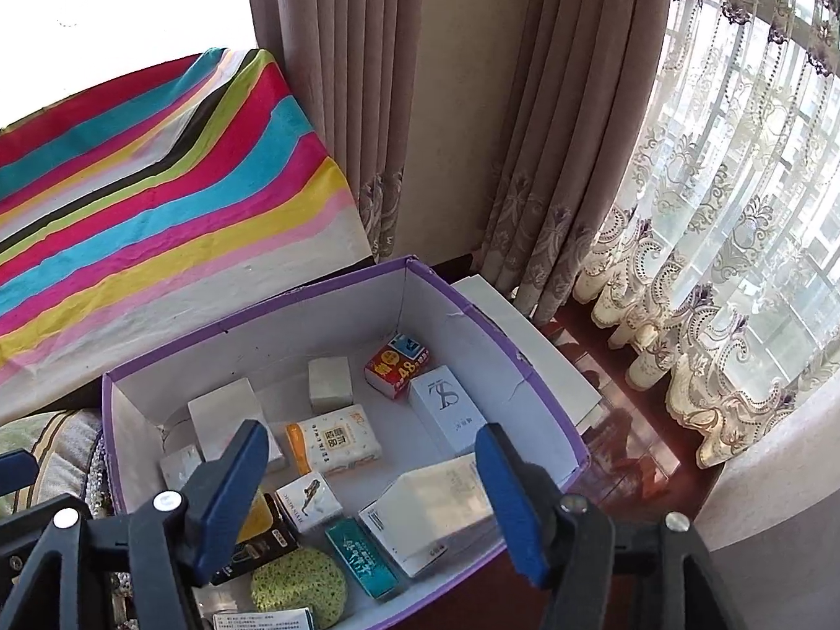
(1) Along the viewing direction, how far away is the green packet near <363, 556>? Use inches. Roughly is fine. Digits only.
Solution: 10
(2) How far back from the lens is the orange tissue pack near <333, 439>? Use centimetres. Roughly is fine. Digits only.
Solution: 32
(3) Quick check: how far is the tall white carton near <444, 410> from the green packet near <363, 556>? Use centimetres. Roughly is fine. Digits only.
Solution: 15
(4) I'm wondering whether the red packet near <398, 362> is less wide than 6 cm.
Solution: yes
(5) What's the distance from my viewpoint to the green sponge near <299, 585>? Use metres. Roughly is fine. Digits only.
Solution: 0.25
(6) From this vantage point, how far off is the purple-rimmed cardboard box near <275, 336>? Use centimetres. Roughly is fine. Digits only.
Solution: 33
